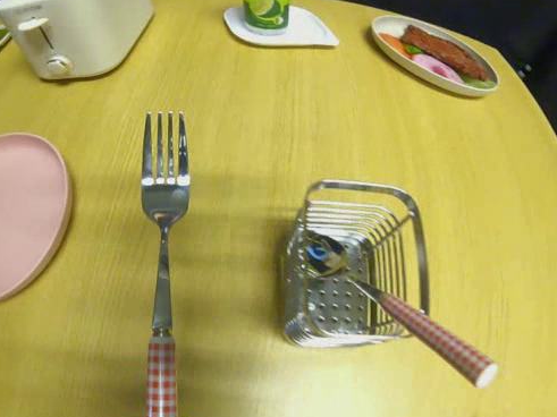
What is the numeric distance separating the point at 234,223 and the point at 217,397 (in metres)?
0.164

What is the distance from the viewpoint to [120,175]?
0.337 meters

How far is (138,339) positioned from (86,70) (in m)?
0.368

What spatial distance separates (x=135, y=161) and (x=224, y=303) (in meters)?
0.183

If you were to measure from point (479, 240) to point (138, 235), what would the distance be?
327mm

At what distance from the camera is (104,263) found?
28.7 centimetres

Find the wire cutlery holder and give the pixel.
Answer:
[356,265]

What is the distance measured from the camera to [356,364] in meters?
0.263

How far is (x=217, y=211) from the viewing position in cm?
32.3

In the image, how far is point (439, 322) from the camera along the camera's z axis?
0.289 m

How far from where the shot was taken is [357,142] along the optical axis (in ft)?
1.247

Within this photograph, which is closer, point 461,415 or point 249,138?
point 461,415

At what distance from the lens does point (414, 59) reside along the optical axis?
18.03 inches

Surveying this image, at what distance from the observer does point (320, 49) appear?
1.542 ft

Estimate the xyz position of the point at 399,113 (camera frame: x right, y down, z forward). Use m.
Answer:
(0.148, -0.131, 0.413)

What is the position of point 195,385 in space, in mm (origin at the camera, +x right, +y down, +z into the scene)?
(-56, 150, 241)

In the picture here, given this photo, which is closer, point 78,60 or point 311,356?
point 311,356

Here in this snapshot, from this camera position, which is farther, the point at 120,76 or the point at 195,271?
the point at 120,76
